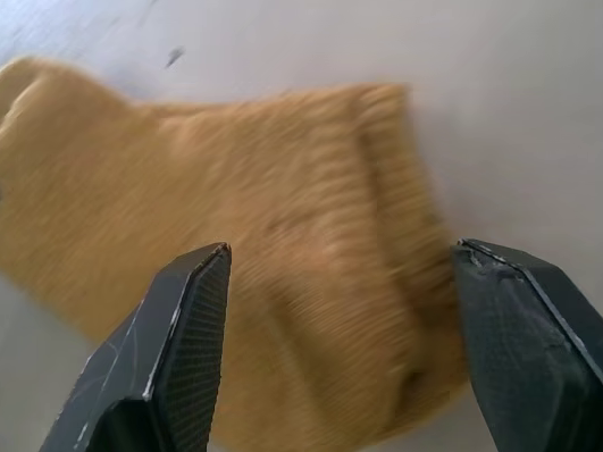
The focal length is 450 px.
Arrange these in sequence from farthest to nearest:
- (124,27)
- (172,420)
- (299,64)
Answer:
(124,27) → (299,64) → (172,420)

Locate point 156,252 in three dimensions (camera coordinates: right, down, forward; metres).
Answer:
(-0.040, 0.007, 0.124)

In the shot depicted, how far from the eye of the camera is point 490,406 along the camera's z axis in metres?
0.080

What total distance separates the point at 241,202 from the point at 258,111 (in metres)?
0.025

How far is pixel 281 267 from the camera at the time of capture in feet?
0.346

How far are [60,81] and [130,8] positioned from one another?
0.246 ft

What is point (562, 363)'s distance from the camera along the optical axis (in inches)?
2.42

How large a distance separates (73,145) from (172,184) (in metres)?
0.039

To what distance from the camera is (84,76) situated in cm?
14.4

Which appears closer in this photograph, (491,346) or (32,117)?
(491,346)

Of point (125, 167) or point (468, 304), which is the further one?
point (125, 167)

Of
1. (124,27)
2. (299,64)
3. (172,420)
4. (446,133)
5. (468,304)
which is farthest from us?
(124,27)

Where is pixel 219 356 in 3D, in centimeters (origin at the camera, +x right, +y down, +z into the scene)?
(-1.6, 2.6, 9.0)

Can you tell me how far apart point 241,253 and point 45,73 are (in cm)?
9.1

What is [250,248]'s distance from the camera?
112 mm

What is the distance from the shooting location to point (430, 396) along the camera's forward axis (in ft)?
0.315

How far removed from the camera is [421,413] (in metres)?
0.096

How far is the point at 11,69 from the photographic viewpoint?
0.145 m

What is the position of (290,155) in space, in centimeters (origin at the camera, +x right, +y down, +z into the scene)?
(-0.3, -1.8, 11.3)

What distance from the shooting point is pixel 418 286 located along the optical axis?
10.1cm

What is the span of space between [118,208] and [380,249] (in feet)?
0.250

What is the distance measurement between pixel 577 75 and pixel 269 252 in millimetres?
88
